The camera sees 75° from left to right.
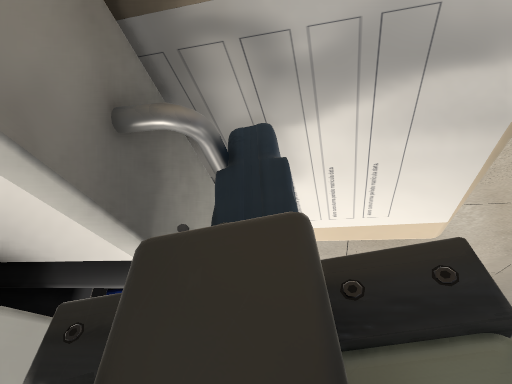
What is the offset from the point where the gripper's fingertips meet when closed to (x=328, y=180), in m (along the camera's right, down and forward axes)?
(0.047, 0.012, 0.063)

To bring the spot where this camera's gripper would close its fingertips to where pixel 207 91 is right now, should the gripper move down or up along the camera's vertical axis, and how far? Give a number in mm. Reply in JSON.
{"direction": "up", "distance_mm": 28}

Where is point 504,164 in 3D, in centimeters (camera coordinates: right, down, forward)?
(107.5, -11.9, 145.1)

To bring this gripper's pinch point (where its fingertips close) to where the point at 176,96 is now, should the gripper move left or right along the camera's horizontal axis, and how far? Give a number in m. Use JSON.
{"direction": "left", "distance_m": 0.038}

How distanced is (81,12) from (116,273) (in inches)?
10.18

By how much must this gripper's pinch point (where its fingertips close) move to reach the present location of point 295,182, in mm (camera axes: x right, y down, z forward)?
(26, 13, 67)

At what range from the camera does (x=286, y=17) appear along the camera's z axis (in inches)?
4.83

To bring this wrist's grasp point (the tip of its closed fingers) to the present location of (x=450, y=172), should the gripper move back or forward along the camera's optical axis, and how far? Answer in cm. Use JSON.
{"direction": "forward", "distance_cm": 4.8}

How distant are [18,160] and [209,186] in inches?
5.06

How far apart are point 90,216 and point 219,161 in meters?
0.049

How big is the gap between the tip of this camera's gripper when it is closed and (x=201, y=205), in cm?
5.4

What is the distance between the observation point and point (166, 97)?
162mm

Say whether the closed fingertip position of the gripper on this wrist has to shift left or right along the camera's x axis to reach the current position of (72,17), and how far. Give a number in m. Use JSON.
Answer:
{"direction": "left", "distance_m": 0.053}

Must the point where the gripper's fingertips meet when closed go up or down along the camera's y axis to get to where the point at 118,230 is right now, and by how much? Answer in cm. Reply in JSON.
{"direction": "down", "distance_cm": 3.3}

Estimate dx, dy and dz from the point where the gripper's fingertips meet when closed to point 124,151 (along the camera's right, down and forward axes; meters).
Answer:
(-0.047, 0.005, -0.038)

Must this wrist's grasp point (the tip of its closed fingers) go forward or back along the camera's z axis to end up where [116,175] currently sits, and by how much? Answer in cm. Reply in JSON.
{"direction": "back", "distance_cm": 4.3}

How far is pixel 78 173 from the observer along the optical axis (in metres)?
0.096

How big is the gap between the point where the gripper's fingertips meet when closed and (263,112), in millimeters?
23

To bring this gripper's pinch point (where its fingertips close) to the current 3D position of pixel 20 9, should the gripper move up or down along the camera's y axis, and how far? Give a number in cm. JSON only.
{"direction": "up", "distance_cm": 2.4}

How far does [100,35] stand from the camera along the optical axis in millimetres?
109
